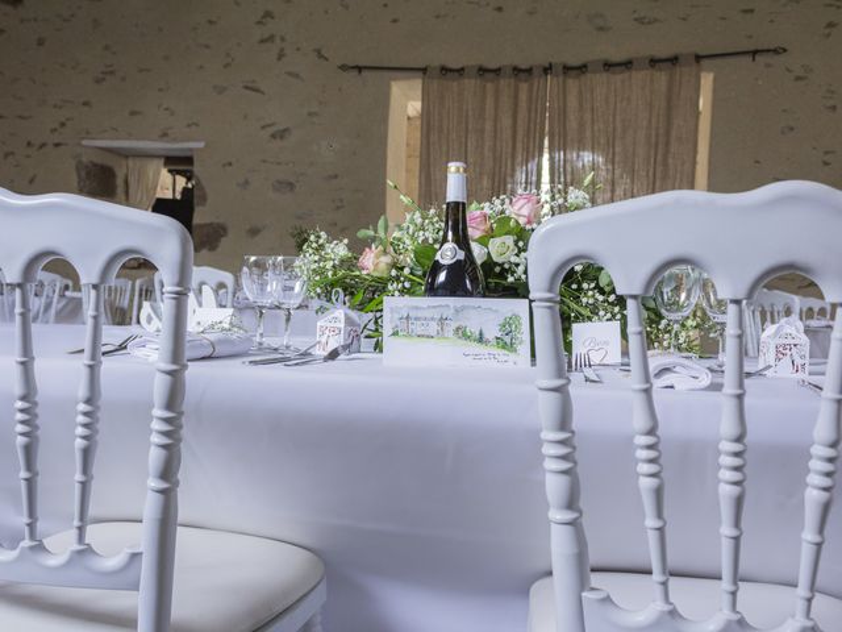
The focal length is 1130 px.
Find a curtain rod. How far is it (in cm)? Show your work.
Position in the image: (563, 66)
Edges: (342, 70), (784, 50)
Size in the image = √((784 - 342)² + (70 - 50)²) = 442 px
True size ≈ 195.7 cm
Depth = focal length · true size / size in the image = 1130 · 195.7 / 442 = 500.3 cm
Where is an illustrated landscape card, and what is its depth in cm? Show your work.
Position in the image: (455, 332)
Edges: (383, 329), (529, 335)
Size in the image = √((529 - 383)² + (335 - 329)²) = 146 px
True size ≈ 20.2 cm
Depth = focal length · true size / size in the image = 1130 · 20.2 / 146 = 156.3 cm
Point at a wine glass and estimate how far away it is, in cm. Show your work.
Position in the image: (290, 294)
Edges: (287, 350), (292, 257)
Size in the image = √((292 - 287)² + (350 - 257)²) = 93 px
True size ≈ 15.2 cm
Depth = focal length · true size / size in the image = 1130 · 15.2 / 93 = 184.7 cm
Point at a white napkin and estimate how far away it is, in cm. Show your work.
Position in the image: (196, 345)
Edges: (129, 348), (251, 342)
Size in the image = √((251 - 129)² + (348 - 342)²) = 122 px
True size ≈ 17.5 cm
Depth = focal length · true size / size in the image = 1130 · 17.5 / 122 = 162.1 cm
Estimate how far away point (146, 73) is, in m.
5.812
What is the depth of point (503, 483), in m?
1.418
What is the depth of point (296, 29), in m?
5.640
